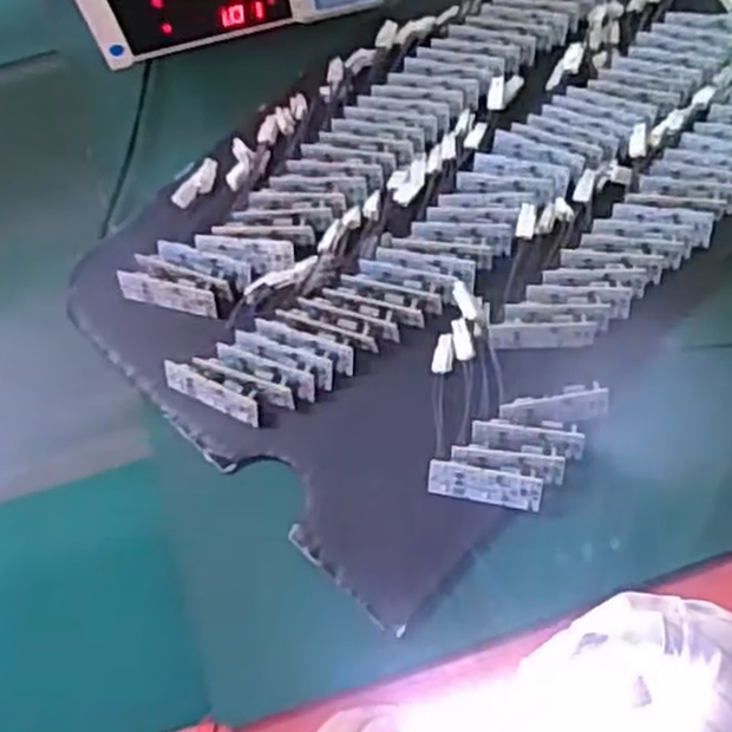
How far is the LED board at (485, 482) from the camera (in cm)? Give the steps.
Edge pixels: (427, 473), (542, 496)
Actual size ≈ 6.8 cm
Apparent size = √((542 − 427)² + (496 − 473)²) = 117 px
Focal length ≈ 930 px
Distance = focal length × actual size ÷ apparent size = 930 × 6.8 ÷ 117 = 54.1 cm
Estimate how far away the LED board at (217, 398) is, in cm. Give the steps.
Edge pixels: (164, 365), (260, 411)
Actual size ≈ 6.5 cm
Apparent size = √((260 − 164)² + (411 − 365)²) = 106 px
Distance = focal length × actual size ÷ apparent size = 930 × 6.5 ÷ 106 = 57.0 cm
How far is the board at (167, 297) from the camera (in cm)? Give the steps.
Edge pixels: (116, 280), (217, 304)
Actual size ≈ 6.7 cm
Apparent size = √((217 − 116)² + (304 − 280)²) = 104 px
Distance = focal length × actual size ÷ apparent size = 930 × 6.7 ÷ 104 = 59.9 cm
